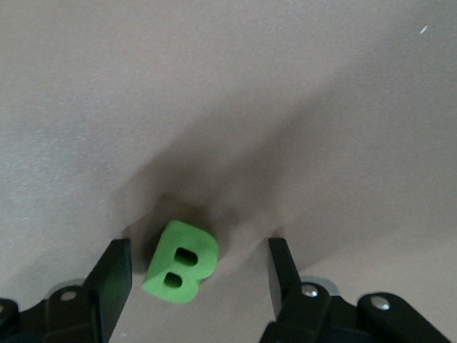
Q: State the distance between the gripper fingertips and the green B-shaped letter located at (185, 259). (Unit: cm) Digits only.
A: 1.3
